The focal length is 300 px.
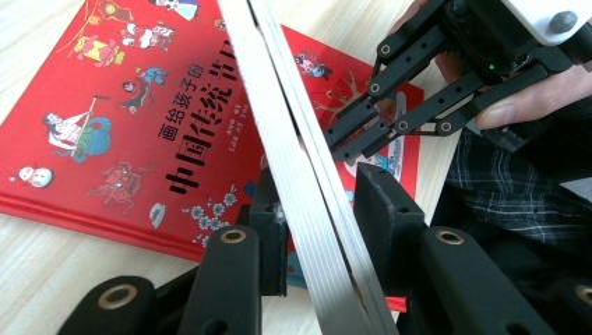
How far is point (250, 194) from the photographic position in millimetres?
182

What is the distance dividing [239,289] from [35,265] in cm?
15.1

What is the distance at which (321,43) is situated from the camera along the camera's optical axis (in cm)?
23.5

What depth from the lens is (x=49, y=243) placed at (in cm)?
15.1

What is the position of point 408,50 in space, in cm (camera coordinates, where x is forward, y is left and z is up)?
(17.1, -6.4, 6.6)

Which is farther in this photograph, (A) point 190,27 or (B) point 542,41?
(A) point 190,27

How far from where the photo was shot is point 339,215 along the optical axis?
0.259 feet

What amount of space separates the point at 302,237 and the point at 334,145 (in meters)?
0.124

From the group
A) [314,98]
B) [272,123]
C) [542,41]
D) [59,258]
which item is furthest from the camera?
[314,98]

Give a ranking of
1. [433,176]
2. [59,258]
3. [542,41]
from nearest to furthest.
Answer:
[542,41] → [59,258] → [433,176]

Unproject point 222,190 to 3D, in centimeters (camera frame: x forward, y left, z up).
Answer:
(17.7, 4.3, -1.3)

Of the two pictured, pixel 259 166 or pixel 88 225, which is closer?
pixel 88 225

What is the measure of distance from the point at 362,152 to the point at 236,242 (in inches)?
5.38

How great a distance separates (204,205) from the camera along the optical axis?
0.171m

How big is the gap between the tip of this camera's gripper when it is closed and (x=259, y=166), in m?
0.082

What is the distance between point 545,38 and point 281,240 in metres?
0.134

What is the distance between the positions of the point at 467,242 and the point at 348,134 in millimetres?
125

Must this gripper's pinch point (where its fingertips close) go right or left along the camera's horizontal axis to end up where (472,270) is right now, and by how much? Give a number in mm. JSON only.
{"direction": "right", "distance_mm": 25}

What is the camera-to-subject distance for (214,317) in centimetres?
4.9

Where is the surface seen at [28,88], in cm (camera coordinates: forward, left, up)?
(15.9, 14.1, 4.2)

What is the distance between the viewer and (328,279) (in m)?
0.073

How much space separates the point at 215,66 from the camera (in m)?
0.198

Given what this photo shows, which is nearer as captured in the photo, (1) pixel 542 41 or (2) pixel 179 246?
(1) pixel 542 41

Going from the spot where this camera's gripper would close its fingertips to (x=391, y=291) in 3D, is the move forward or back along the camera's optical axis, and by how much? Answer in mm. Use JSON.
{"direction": "back", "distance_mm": 34}

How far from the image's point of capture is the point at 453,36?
0.541 ft

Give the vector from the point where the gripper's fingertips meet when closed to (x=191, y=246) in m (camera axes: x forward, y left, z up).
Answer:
(0.050, 0.066, -0.035)
